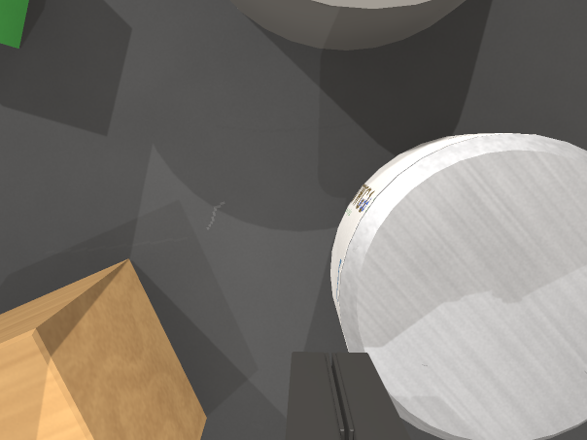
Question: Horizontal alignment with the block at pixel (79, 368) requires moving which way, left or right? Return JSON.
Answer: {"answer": "left"}

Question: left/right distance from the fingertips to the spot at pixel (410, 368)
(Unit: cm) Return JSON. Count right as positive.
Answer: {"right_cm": 2.4}

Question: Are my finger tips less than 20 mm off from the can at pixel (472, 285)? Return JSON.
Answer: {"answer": false}

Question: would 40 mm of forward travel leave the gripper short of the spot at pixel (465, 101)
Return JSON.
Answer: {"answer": true}

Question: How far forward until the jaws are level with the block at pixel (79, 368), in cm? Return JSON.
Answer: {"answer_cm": 0.7}

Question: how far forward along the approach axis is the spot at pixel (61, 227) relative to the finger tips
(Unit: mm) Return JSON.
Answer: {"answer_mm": 61}

